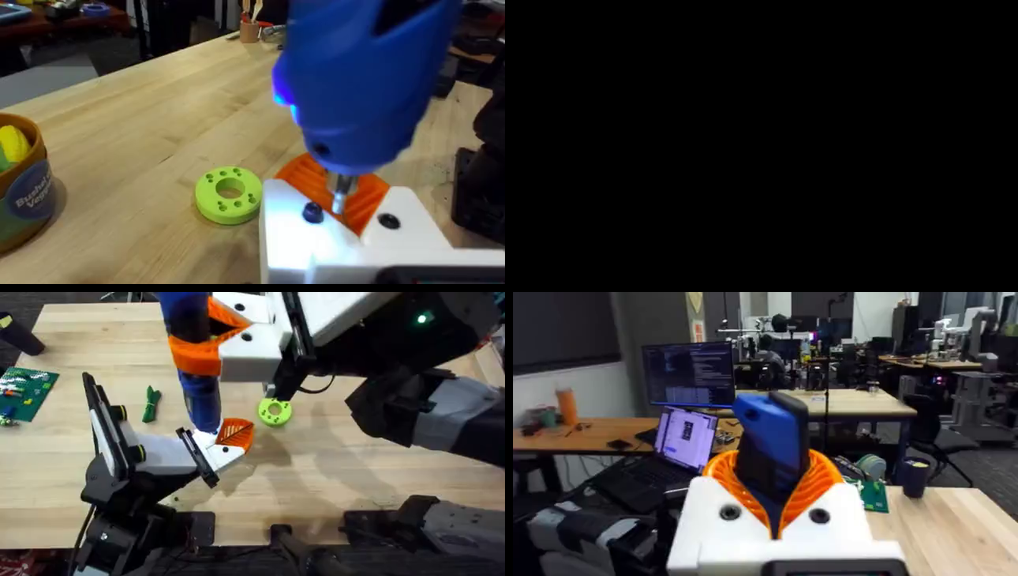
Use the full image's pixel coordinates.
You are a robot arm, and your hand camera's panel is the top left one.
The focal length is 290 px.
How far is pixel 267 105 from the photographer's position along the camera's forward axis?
570 millimetres

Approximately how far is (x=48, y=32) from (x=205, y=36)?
3.136 feet

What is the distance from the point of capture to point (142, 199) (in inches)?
14.19

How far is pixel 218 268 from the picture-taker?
0.976ft

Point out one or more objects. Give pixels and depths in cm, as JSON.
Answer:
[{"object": "round bucket", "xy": [22, 189], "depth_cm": 26.9}]

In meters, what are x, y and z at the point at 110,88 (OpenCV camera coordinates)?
(-0.279, -0.112, 0.572)

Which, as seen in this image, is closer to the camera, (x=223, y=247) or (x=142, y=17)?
(x=223, y=247)

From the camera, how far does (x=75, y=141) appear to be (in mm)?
438

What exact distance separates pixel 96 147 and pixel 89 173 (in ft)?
0.190

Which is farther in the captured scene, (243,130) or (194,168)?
(243,130)

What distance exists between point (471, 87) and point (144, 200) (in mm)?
820

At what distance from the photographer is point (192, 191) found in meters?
0.379

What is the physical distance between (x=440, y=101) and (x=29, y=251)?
779 millimetres

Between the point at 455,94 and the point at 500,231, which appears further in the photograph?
the point at 455,94

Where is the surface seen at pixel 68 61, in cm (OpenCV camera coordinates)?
(-81.6, -37.2, 128.7)

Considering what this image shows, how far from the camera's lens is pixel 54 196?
1.074 feet

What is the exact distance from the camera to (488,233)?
35.3 centimetres

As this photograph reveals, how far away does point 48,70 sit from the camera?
119.9cm
